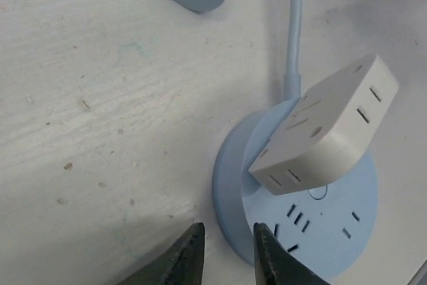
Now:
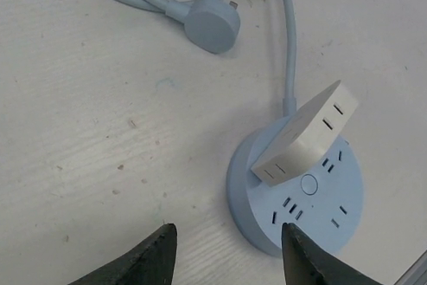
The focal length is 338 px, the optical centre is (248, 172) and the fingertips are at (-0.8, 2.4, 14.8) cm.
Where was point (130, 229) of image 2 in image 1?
[83, 252]
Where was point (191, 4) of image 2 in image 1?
out of view
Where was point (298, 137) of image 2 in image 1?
[326, 134]
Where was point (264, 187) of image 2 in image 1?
[265, 193]
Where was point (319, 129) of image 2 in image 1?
[353, 122]
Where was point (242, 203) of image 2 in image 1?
[235, 212]
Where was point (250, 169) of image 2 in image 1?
[247, 170]
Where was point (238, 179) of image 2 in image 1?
[230, 182]
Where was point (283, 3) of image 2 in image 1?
out of view
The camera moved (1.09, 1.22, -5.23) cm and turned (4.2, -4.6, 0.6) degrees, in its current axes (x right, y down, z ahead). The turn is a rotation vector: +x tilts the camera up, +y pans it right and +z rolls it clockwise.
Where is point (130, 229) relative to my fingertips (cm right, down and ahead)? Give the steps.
In image 1: (83, 252)
Lens distortion: small
Without the rotation = (83, 252) rotated by (-4.2, 4.6, -0.6) degrees = (113, 277)
Shift in y = 277 − 229 = 48 px
Pixels from centre = 277 − 172 = 105 px
Depth = (focal length × move down − pixels from centre × move ahead) ÷ shift = (338 × 1.22 − 105 × (-5.23)) ÷ 48 = (412.36 − (-549.15)) ÷ 48 = 961.51 ÷ 48 = 20.0 cm
Right of the camera = (x − centre x) × depth ÷ focal length = (130 − 248) × 20.0 ÷ 338 = -7.0 cm
Down from the camera = (y − centre y) × depth ÷ focal length = (229 − 172) × 20.0 ÷ 338 = 3.4 cm
Offset = (right, down, depth) − fingertips = (-7.0, 3.4, 20.0) − (-0.8, 2.4, 14.8) = (-6.2, 1.0, 5.2) cm
Would the fingertips close on that exact spot? no
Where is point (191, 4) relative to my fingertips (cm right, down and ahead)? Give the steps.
In image 1: out of view, so can't triangulate
Depth ≈ 23.0 cm
Right of the camera = (x − centre x) × depth ÷ focal length = (191 − 248) × 23.0 ÷ 338 = -3.9 cm
Down from the camera = (y − centre y) × depth ÷ focal length = (4 − 172) × 23.0 ÷ 338 = -11.4 cm
Offset = (right, down, depth) − fingertips = (-3.9, -11.4, 23.0) − (-0.8, 2.4, 14.8) = (-3.1, -13.8, 8.2) cm
Would the fingertips close on that exact spot? no
